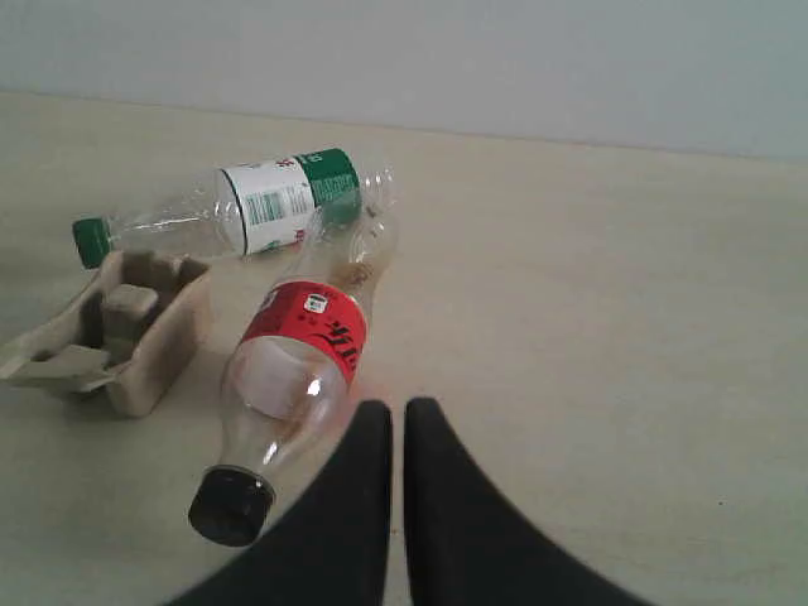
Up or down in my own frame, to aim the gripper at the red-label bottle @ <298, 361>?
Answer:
down
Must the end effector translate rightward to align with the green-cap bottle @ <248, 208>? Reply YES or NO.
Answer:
NO
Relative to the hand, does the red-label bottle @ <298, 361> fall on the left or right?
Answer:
left
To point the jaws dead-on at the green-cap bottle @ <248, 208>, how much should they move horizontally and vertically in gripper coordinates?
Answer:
0.101 m left and 0.031 m down
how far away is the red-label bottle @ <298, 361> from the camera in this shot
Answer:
0.294 m
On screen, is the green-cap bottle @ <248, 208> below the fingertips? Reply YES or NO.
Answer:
NO
